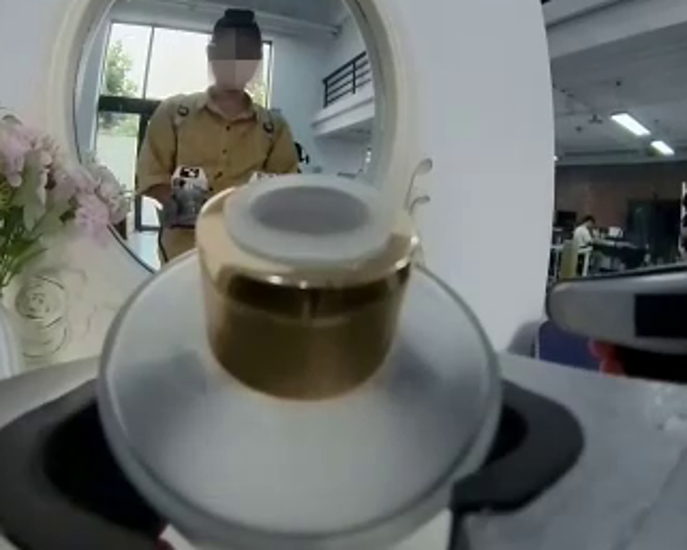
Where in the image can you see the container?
[307, 319]

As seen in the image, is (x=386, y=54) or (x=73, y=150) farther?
(x=386, y=54)

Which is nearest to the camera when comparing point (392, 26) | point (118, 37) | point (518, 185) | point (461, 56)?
point (118, 37)

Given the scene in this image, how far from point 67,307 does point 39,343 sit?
6.7 cm

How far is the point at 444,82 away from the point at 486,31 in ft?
0.764

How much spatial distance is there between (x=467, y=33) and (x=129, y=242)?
71.2 cm

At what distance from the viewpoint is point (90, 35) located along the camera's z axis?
0.241 meters

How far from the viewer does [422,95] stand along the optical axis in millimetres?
476

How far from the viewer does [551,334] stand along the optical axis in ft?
2.669

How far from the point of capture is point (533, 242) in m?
0.821

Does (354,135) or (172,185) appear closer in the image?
(172,185)

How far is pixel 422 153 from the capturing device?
497 mm

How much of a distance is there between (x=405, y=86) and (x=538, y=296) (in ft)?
2.420

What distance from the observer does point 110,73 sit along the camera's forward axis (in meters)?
0.275

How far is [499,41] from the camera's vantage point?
0.595m

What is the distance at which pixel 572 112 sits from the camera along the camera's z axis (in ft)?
11.532

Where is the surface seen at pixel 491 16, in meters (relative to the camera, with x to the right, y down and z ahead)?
(0.368, -0.549, 0.564)

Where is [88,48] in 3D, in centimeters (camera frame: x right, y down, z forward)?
(-30.7, -26.0, 24.7)
